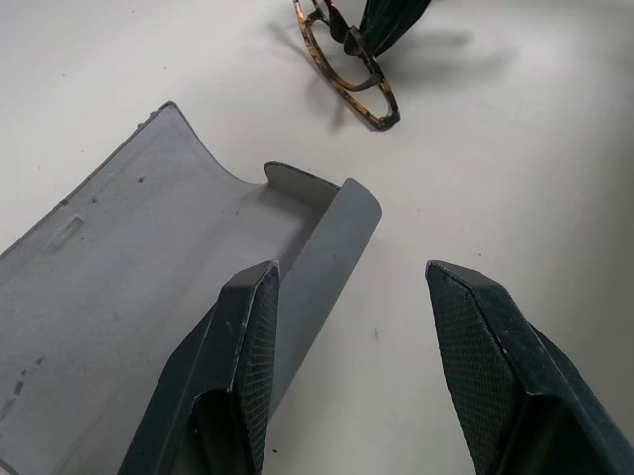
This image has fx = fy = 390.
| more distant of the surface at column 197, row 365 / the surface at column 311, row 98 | the surface at column 311, row 98 |
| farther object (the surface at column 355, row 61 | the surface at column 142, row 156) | the surface at column 355, row 61 |
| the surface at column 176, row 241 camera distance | 0.184 m |
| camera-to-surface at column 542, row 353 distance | 0.064 m |
